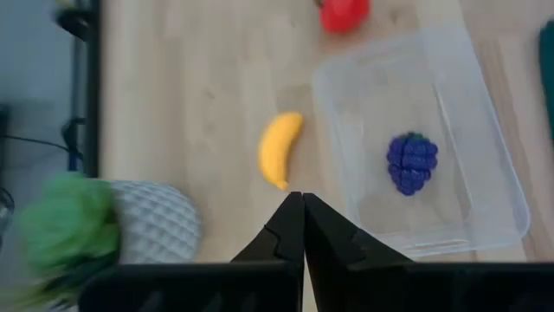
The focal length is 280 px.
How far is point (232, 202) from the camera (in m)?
0.365
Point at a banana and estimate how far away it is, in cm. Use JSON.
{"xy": [281, 133], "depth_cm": 32.8}
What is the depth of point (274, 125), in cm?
33.3
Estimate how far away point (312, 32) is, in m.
0.365
